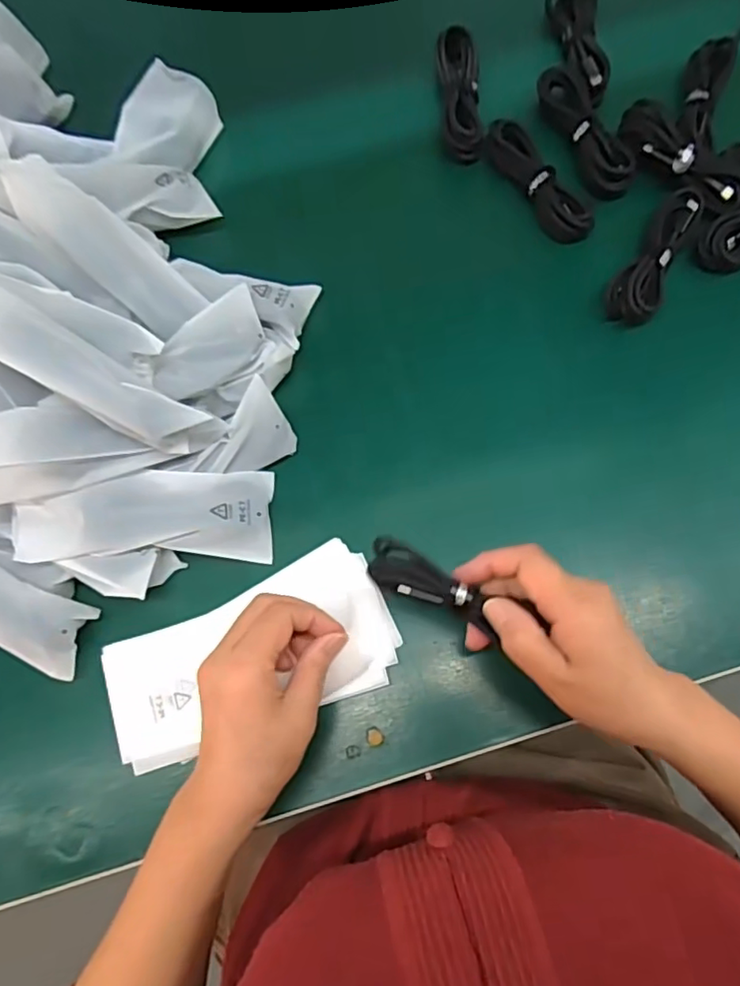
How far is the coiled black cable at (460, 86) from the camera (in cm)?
45.2
